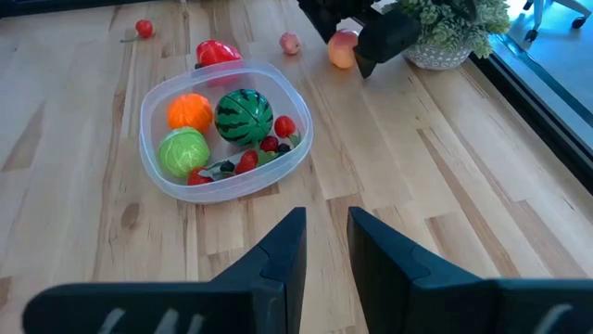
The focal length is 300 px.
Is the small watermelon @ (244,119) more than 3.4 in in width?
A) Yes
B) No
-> B
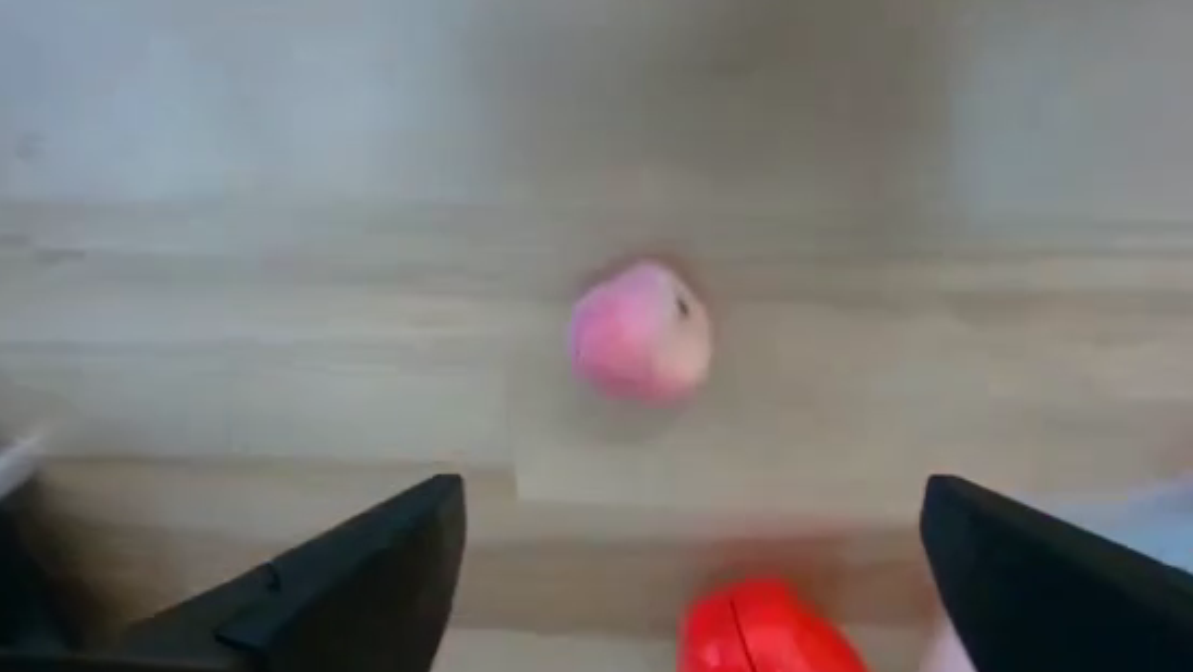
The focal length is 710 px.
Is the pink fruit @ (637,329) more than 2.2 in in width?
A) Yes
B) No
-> B
